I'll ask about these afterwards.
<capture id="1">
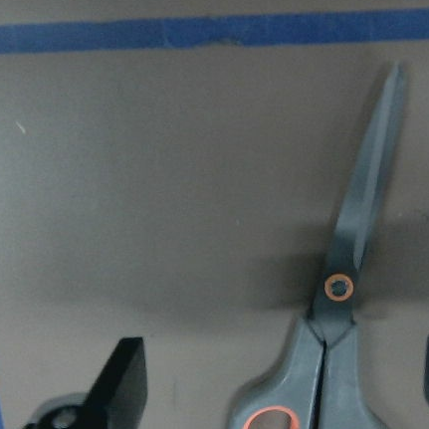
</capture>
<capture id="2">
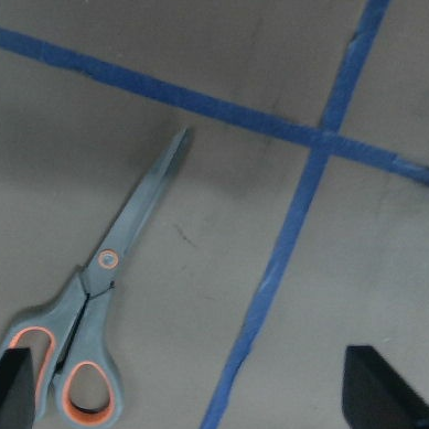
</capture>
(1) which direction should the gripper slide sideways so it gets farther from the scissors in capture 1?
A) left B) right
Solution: A)
